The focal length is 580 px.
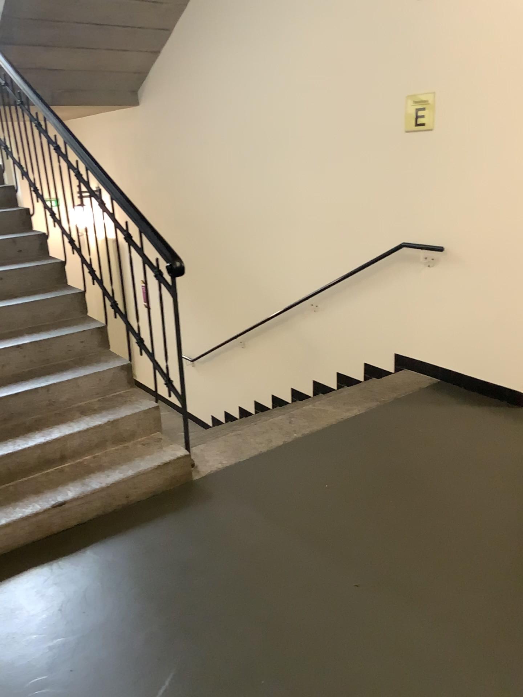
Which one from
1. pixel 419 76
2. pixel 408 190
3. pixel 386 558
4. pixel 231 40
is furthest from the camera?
pixel 231 40

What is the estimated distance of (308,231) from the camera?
15.3 ft

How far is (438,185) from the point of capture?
3.58 m

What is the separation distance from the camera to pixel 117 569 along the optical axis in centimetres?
221

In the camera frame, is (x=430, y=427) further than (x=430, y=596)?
Yes

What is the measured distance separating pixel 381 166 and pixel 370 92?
48 centimetres

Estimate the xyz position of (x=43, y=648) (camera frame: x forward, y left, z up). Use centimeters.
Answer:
(187, 70, -99)

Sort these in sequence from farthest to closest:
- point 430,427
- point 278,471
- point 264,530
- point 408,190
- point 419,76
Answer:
point 408,190
point 419,76
point 430,427
point 278,471
point 264,530

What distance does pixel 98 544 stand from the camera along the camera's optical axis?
235cm

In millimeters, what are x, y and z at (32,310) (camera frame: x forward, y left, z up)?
(3393, 1336, 179)

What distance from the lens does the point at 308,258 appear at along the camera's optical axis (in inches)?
187

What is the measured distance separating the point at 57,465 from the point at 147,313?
90 cm

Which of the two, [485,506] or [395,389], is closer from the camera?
[485,506]

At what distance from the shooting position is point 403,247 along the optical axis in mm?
3943

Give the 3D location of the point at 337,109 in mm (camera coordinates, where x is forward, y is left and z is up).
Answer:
(4109, -550, 1649)

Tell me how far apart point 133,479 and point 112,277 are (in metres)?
1.25

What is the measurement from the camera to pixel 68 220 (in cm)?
379

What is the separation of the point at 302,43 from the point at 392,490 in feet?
10.9

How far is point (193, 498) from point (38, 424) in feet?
2.73

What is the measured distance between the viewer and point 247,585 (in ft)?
6.89

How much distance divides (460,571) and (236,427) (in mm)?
1494

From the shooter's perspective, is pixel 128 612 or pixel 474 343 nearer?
pixel 128 612

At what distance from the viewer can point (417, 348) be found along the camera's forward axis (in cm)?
403
